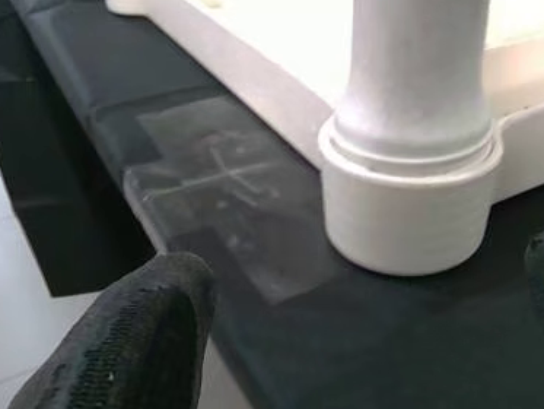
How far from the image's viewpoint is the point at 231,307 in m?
0.199

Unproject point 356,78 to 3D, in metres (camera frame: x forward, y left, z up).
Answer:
(0.186, -0.027, 0.040)

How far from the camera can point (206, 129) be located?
1.015ft

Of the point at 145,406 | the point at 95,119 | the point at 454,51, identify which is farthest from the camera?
the point at 95,119

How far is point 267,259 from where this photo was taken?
21.6 centimetres

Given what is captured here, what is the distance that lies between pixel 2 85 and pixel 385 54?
0.685m

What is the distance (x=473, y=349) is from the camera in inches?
6.77

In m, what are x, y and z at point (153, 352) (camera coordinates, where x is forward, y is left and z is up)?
(0.076, 0.015, -0.019)

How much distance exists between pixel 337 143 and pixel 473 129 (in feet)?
0.144

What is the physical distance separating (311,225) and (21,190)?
0.700m

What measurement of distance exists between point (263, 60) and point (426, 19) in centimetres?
12.0

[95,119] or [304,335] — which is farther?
[95,119]

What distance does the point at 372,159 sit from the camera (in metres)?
0.187

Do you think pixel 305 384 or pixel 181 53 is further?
pixel 181 53

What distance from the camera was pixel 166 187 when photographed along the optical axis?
0.869ft

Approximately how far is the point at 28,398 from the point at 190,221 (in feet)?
0.577

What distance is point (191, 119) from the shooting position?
320 millimetres

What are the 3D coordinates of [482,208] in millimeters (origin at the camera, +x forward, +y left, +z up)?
(193, -71, -1)

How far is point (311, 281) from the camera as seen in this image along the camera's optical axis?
205 millimetres

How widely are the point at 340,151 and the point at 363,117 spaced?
0.59 inches

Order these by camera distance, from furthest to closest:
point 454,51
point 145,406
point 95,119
1. point 95,119
2. point 454,51
3. point 145,406

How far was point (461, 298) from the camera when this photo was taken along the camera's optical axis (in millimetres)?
190

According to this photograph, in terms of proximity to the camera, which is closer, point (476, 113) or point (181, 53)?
point (476, 113)
